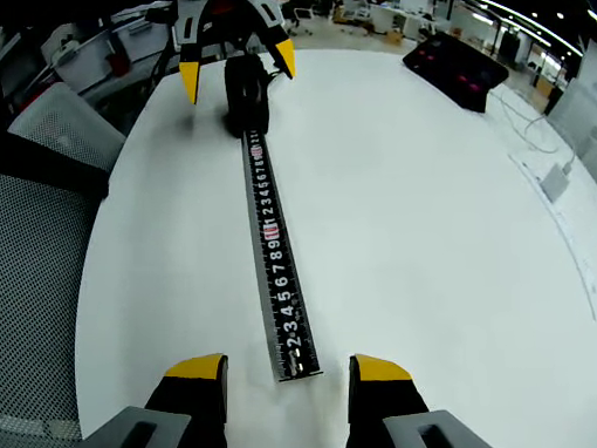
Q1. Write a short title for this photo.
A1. Tape measure stretched out between two grippers

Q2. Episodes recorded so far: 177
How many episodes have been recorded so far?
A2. So far, 177 episodes have been recorded.

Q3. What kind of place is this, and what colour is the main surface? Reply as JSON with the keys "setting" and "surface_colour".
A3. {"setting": "indoor office or workshop", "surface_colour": "white"}

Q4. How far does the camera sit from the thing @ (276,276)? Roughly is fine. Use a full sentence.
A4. The distance between the lens and the thing @ (276,276) is 17 centimeters.

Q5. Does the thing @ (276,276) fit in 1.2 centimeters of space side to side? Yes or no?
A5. no

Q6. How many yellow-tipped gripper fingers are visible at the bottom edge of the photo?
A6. There are two yellow-tipped fingers at the bottom edge.

